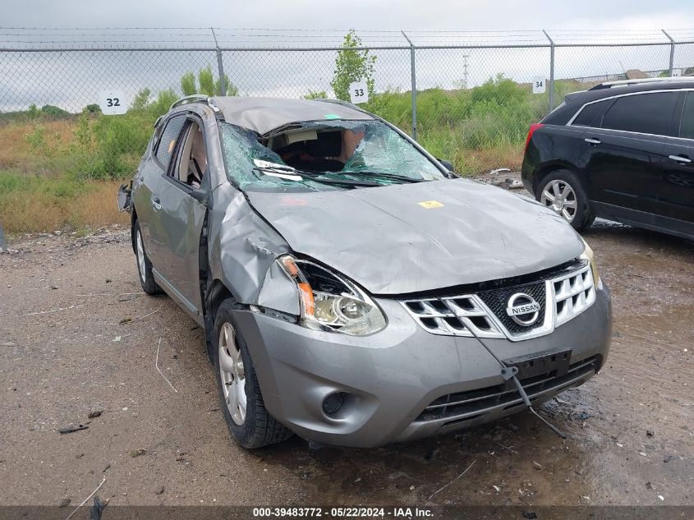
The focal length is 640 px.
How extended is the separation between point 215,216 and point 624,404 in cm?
246

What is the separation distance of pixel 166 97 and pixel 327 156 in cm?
877

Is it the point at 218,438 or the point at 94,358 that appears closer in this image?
the point at 218,438

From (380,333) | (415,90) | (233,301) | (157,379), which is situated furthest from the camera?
(415,90)

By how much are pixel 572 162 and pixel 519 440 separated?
457 centimetres

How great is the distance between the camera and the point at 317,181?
3803mm

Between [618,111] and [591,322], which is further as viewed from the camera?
[618,111]

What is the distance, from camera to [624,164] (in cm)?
645

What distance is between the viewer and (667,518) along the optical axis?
2586mm

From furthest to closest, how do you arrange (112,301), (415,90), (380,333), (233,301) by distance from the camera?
(415,90) → (112,301) → (233,301) → (380,333)

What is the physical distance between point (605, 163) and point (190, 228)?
4.68 meters

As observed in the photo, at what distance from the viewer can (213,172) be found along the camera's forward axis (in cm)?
370

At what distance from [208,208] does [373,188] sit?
937 millimetres

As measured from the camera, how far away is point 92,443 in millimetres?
3340

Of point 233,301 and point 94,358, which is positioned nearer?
point 233,301

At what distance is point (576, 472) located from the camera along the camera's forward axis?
2.91 m

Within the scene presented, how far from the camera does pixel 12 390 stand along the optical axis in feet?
13.2

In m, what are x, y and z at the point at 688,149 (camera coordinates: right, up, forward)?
(3.15, 1.02, 5.91)

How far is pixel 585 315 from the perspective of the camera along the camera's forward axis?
2902 millimetres

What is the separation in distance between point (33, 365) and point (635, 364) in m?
4.00

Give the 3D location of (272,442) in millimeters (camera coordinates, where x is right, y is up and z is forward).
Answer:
(-350, -853, 2998)

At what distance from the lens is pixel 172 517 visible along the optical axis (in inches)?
107

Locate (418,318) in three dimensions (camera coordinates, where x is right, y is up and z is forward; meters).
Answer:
(0.28, -0.23, 2.55)
